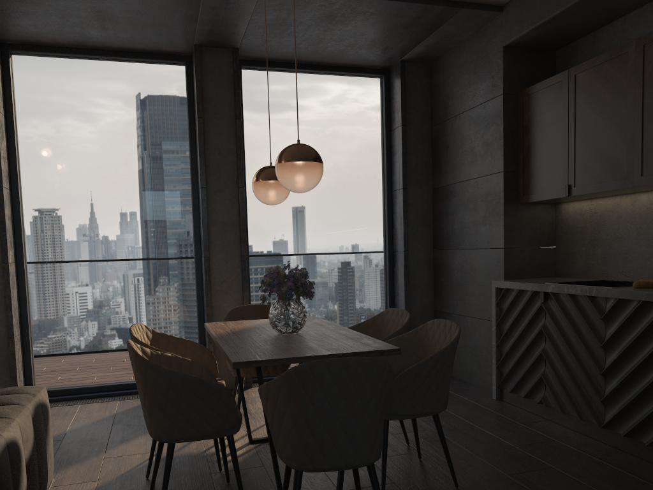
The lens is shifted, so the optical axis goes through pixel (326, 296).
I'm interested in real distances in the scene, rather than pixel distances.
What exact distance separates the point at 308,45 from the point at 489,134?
1.74 metres

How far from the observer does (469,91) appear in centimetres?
484

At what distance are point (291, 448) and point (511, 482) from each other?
55.0 inches

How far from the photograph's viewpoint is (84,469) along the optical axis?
328 centimetres

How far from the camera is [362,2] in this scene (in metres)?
4.07

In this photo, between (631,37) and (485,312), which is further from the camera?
(485,312)

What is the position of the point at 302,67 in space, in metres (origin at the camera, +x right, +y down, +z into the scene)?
(-0.23, -2.17, 5.33)

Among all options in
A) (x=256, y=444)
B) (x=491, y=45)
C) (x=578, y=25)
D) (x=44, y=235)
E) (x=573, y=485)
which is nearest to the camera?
(x=573, y=485)

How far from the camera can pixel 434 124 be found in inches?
215

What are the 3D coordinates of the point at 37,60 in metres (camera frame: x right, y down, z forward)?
(-2.43, -1.98, 4.73)

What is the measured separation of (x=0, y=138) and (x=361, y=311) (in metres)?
3.48

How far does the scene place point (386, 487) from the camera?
9.51 ft

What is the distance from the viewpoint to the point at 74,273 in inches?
194

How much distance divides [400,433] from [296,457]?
1.76 metres

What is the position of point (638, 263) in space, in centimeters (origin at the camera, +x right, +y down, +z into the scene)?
(211, -23, 382)

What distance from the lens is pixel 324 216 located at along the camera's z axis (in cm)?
554

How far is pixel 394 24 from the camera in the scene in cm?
449

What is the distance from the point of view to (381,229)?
18.8 feet

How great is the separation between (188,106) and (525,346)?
11.6 ft

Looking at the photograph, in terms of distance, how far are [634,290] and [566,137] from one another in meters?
1.33

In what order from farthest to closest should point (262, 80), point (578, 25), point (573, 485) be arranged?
point (262, 80), point (578, 25), point (573, 485)

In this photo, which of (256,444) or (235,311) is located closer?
(256,444)

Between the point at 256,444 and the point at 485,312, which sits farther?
the point at 485,312
